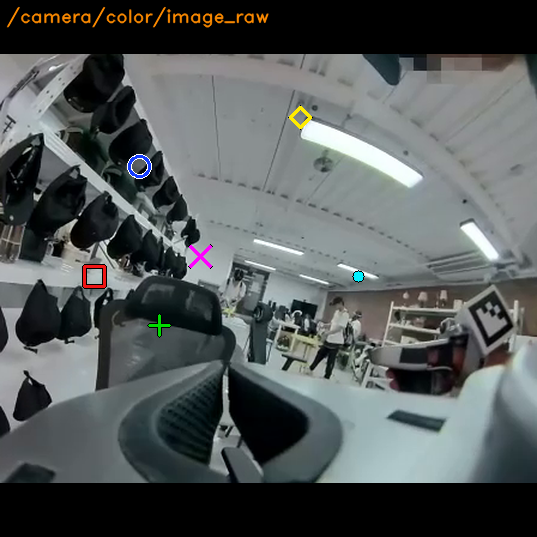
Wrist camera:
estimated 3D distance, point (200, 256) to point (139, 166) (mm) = 4211
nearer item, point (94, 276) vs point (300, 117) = point (94, 276)
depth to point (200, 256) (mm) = 4823
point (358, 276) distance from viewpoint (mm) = 5241
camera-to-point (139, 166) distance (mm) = 788
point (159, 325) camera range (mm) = 578
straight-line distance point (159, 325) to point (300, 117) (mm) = 2137
